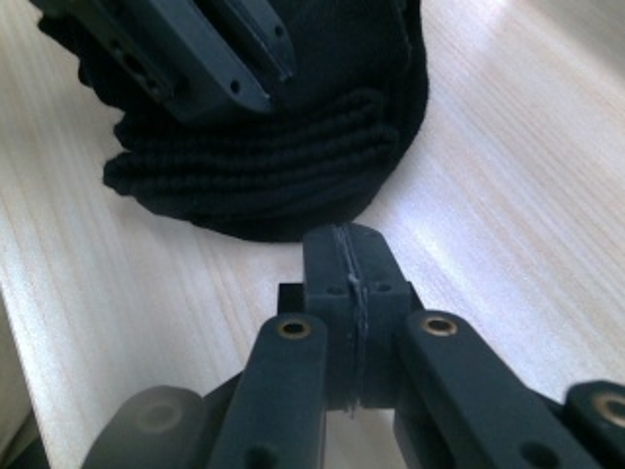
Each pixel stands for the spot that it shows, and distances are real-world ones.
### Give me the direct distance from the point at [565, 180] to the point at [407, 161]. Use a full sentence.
The actual distance between the point at [565, 180] and the point at [407, 161] is close to 4.5 cm.

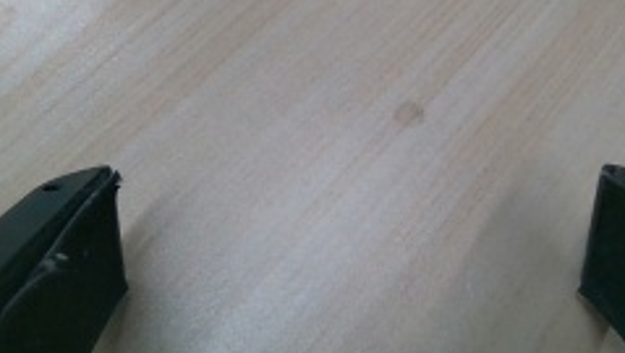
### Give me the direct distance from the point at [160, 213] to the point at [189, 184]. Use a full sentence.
The actual distance between the point at [160, 213] and the point at [189, 184] is close to 0.8 cm.

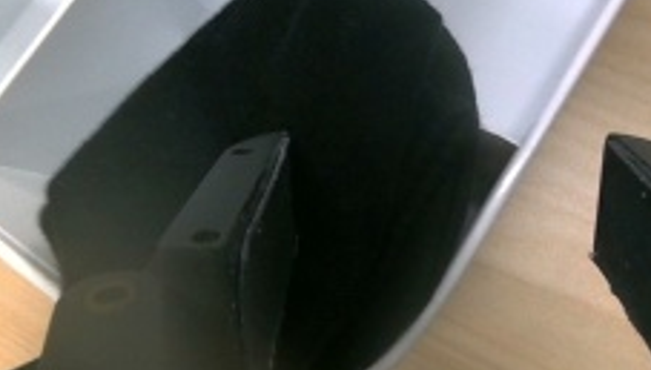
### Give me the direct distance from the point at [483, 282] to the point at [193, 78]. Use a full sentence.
The actual distance between the point at [483, 282] and the point at [193, 78] is close to 11.3 cm.

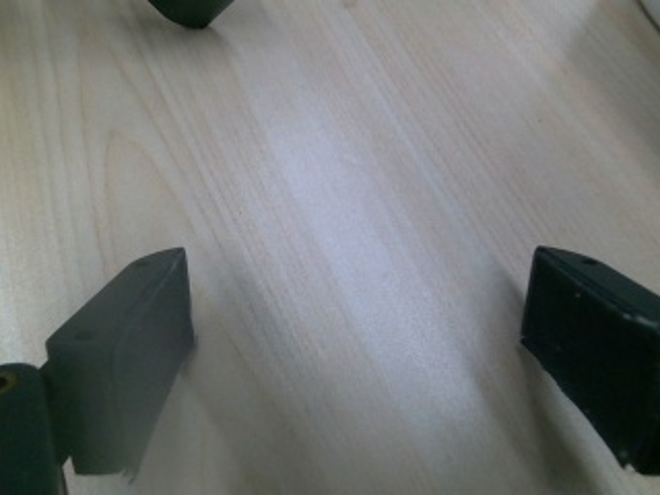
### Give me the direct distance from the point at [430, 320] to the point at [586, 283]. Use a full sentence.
The actual distance between the point at [430, 320] and the point at [586, 283] is close to 3.8 cm.

